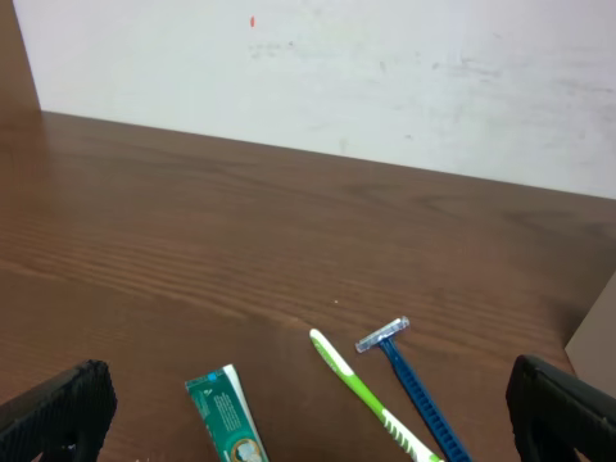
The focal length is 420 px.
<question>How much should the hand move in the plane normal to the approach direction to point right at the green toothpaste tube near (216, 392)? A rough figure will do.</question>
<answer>Left: 53 millimeters, down: 135 millimeters.</answer>
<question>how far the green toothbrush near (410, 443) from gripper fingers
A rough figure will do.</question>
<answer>Roughly 187 millimeters.</answer>
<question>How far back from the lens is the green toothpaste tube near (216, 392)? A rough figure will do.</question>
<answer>Roughly 264 millimeters.</answer>
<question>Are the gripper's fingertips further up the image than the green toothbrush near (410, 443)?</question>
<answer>Yes.</answer>
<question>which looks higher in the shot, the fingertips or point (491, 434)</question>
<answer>The fingertips.</answer>
